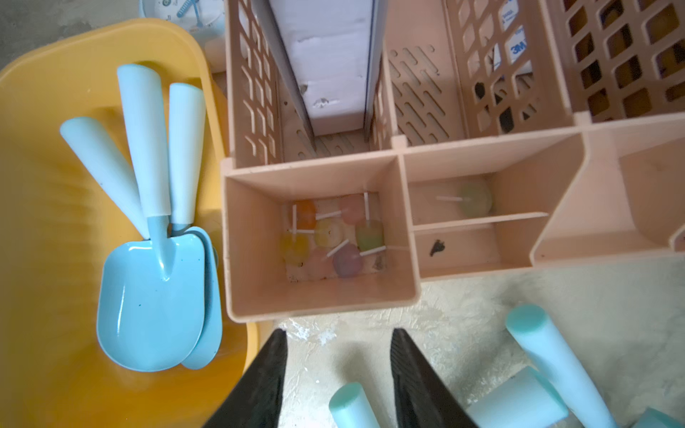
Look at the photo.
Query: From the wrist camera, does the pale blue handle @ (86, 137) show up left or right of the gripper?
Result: The pale blue handle @ (86, 137) is positioned to the gripper's left.
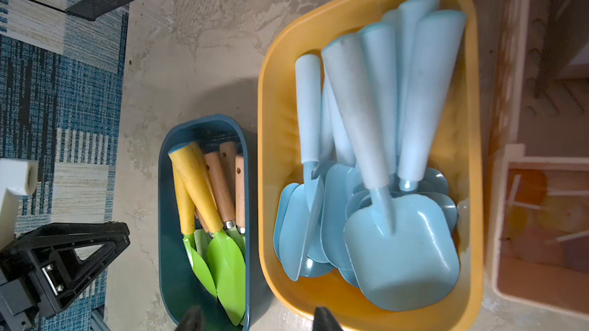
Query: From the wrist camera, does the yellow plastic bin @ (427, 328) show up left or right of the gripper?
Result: The yellow plastic bin @ (427, 328) is positioned to the gripper's right.
